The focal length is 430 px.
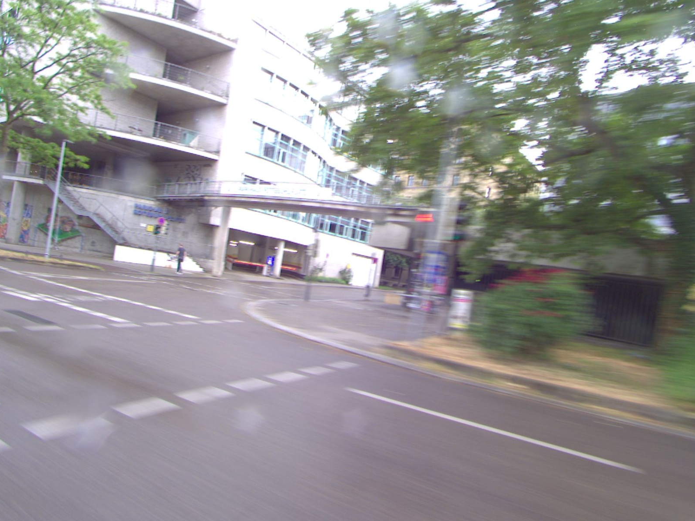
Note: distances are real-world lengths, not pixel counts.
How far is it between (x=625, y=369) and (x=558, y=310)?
296 cm

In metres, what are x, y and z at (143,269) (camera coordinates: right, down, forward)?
(-12.55, 0.53, 26.17)

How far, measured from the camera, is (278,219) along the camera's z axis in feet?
122

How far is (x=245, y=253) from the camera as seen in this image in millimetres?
54540

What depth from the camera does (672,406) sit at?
244 inches

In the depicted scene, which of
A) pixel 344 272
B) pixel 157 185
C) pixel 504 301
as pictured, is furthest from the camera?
pixel 344 272

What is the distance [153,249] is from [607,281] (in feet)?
92.5

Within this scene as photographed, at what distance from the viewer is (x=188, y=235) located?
33.5 m

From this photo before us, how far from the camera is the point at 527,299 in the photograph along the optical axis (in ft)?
27.0

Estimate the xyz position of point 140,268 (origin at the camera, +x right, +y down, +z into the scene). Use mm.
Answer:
(-12657, 501, 25995)

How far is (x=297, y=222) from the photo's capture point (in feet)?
129

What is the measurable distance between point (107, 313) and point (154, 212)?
25.4 meters

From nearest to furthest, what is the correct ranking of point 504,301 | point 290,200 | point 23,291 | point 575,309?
point 575,309 → point 504,301 → point 23,291 → point 290,200

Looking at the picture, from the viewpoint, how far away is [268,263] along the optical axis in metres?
45.2

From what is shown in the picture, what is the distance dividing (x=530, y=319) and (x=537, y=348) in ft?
2.37

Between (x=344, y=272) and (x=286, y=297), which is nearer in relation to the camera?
(x=286, y=297)

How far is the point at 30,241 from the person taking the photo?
3233 cm

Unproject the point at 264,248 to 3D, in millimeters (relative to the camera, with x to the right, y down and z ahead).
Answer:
(-9678, -1272, 49799)

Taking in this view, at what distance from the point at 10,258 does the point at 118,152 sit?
17469 millimetres

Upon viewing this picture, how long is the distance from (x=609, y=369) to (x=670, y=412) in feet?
9.94

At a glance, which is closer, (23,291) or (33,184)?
(23,291)

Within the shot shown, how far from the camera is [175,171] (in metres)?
36.5

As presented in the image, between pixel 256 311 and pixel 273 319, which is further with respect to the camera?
pixel 256 311
